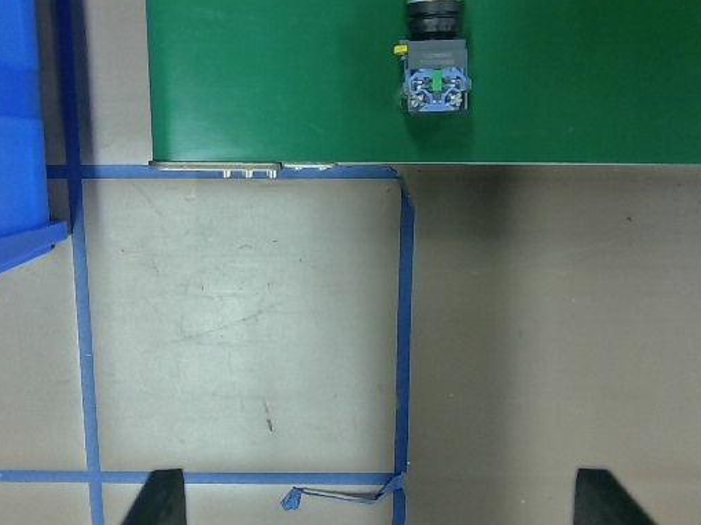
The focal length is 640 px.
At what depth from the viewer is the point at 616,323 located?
488 mm

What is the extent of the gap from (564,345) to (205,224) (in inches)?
11.32

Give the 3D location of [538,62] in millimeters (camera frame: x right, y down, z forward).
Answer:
(113, -120, 381)

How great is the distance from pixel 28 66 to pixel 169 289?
184mm

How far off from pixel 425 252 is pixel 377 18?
17.6 cm

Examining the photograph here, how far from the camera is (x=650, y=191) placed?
46.7cm

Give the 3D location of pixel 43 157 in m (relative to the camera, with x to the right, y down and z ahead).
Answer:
(-0.222, -0.076, 0.453)

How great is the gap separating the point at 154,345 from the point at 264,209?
138 millimetres

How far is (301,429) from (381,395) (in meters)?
0.069

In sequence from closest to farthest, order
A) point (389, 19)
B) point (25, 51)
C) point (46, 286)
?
point (389, 19)
point (25, 51)
point (46, 286)

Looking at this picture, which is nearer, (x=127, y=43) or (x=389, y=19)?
(x=389, y=19)

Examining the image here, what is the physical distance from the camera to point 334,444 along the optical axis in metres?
0.509

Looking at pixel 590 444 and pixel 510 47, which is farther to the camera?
pixel 590 444

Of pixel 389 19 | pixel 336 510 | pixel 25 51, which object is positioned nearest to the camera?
pixel 389 19

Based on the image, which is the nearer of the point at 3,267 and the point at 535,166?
the point at 3,267

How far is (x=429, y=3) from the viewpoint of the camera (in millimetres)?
358

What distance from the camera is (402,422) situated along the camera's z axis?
505 millimetres

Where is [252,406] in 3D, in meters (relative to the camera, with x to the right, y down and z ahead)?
(-0.078, 0.113, 0.502)

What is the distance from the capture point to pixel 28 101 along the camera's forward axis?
43.1cm

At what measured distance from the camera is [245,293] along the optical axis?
0.484m

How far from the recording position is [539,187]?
1.531ft

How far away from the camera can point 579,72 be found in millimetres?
382

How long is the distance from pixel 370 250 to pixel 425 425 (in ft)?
0.482
